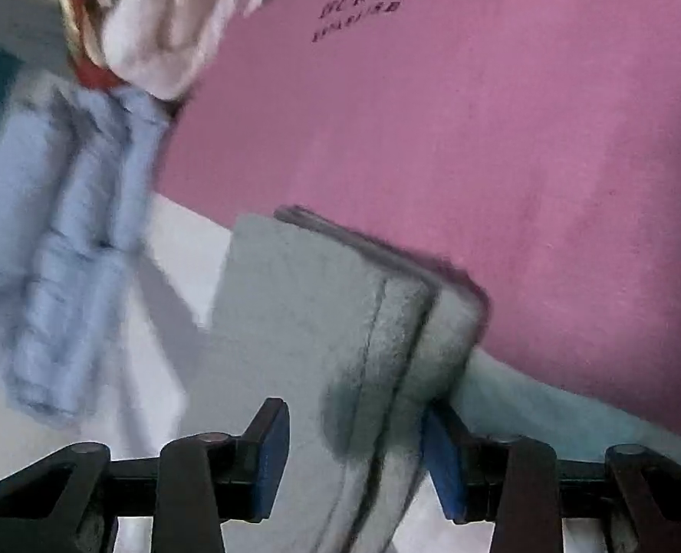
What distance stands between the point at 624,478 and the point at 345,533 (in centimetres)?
11.9

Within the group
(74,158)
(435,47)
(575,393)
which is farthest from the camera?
(74,158)

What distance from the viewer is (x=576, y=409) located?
13.1 cm

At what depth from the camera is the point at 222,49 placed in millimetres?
682

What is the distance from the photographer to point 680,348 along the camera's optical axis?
110 mm

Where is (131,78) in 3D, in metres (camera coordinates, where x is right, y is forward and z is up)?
(-0.307, 0.763, 0.289)

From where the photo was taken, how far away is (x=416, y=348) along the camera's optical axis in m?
0.172

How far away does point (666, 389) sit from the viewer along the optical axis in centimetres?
11.0

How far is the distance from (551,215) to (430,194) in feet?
0.202

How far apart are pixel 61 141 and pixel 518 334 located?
78.6 centimetres

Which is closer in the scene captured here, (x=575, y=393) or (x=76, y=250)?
(x=575, y=393)

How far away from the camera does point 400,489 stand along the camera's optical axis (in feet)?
0.560

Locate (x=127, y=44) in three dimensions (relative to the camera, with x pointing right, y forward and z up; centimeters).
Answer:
(-30.1, 72.0, 32.5)

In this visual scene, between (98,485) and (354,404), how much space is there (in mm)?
103

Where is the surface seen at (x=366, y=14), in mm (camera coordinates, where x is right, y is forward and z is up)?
(14, 320, 158)

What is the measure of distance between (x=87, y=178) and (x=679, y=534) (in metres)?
0.866

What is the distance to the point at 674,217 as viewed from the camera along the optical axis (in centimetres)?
12.0

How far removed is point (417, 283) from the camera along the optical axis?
6.82 inches

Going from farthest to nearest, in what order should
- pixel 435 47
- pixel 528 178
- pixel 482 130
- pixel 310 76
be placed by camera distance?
pixel 310 76, pixel 435 47, pixel 482 130, pixel 528 178

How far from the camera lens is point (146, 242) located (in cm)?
71.3

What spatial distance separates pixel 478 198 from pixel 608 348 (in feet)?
0.248

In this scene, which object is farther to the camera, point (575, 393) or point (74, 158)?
point (74, 158)

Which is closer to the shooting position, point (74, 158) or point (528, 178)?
point (528, 178)
